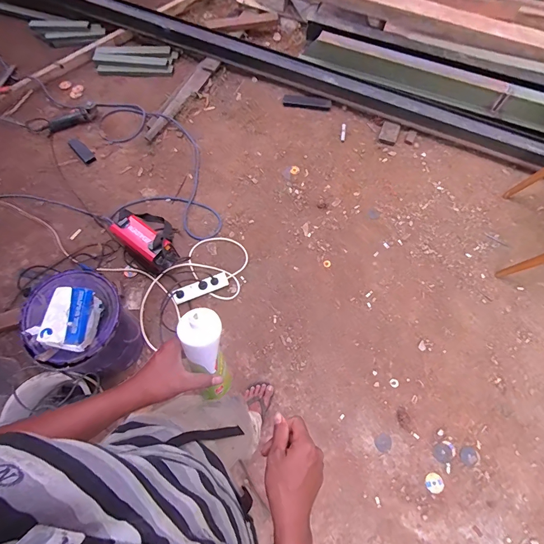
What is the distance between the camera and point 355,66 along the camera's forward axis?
211.8 cm

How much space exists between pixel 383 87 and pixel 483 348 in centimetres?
155.6

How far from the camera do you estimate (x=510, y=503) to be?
1.29 metres

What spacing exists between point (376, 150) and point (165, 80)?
4.495ft

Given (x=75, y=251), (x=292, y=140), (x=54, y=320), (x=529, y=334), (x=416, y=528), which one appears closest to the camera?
(x=54, y=320)

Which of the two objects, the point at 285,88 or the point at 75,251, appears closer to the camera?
the point at 75,251

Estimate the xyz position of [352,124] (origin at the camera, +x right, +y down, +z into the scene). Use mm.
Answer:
(472, -861, 2015)

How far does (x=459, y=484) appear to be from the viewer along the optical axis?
4.258 ft

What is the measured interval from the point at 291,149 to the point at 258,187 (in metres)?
0.32

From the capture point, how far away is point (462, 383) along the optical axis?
56.28 inches

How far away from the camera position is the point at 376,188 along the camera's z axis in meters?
1.83

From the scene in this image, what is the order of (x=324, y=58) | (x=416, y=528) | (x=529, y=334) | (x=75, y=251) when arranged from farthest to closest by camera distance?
(x=324, y=58) → (x=75, y=251) → (x=529, y=334) → (x=416, y=528)

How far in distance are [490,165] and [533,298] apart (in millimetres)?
775

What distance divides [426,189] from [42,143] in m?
2.21

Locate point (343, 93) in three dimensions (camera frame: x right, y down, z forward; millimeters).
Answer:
(430, -1078, 2081)

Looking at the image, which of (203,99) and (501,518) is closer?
(501,518)

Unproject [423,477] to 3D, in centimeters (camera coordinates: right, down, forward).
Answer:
(57.6, 78.0, 130.8)

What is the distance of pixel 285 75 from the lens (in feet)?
7.05

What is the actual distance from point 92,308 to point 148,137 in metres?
1.27

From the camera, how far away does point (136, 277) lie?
1617mm

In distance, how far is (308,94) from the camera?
2090 mm

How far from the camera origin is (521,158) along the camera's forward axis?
6.226 feet
